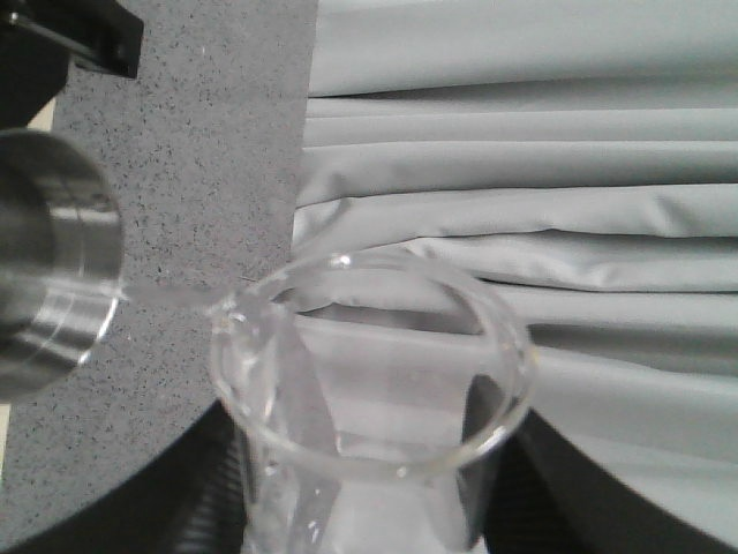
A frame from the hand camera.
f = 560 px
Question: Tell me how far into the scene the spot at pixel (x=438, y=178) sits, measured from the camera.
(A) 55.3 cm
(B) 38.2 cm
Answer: (A)

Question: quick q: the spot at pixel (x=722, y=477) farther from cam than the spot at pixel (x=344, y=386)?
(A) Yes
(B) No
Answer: (A)

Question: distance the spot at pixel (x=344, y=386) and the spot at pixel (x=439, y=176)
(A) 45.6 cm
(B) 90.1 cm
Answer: (A)

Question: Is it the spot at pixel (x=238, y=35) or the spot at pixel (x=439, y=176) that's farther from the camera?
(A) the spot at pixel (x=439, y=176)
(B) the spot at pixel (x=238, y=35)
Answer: (A)

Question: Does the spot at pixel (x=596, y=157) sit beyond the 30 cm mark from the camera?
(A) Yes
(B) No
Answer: (A)

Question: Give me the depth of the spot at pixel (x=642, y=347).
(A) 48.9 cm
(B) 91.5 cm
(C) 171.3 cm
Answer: (A)

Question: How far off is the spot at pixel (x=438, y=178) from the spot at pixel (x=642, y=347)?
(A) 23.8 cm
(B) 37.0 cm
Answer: (A)

